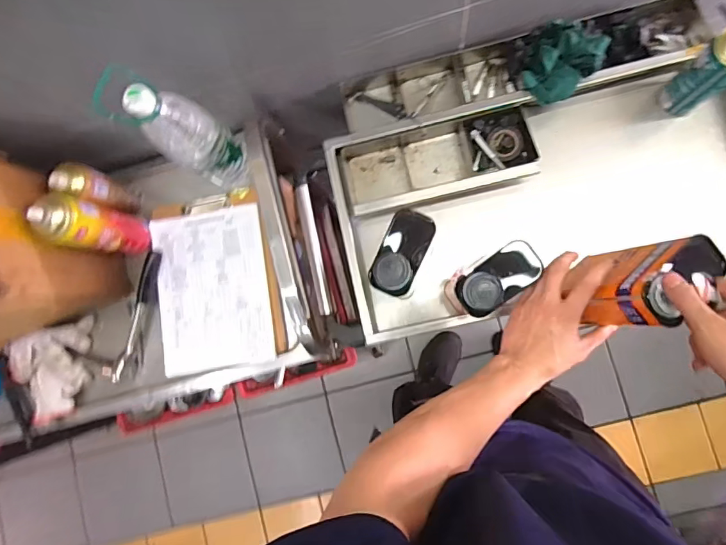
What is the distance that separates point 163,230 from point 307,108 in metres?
0.371

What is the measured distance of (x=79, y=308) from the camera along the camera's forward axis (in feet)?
2.773

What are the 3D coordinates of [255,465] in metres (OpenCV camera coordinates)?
(-0.362, 0.655, 1.600)

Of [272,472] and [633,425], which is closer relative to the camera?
[633,425]

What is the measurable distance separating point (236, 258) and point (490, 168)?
1.596ft

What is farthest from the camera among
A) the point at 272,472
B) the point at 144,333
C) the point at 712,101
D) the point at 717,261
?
the point at 272,472

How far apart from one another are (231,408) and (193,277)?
0.813 meters

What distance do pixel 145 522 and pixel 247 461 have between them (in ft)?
1.533

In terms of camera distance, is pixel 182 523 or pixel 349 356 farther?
pixel 182 523

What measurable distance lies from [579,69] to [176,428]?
155.4cm

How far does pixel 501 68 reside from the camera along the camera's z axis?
81.8cm

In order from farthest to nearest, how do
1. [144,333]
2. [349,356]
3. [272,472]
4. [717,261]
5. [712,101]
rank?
1. [272,472]
2. [349,356]
3. [144,333]
4. [712,101]
5. [717,261]

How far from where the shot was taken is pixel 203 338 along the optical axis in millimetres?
880

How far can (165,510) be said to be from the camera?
1649mm

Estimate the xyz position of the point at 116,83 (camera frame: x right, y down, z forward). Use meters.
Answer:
(-0.303, -0.233, 0.585)

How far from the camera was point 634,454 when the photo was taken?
143.2 centimetres

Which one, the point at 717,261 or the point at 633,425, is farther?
the point at 633,425

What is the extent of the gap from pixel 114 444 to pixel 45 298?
47.62 inches

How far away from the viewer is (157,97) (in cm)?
60.2

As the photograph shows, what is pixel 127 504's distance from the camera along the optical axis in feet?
5.742

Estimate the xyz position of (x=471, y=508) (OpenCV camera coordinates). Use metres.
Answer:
(0.090, 0.194, 0.381)

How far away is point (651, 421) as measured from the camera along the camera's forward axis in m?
1.433

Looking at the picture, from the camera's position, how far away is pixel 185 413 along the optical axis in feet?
4.634
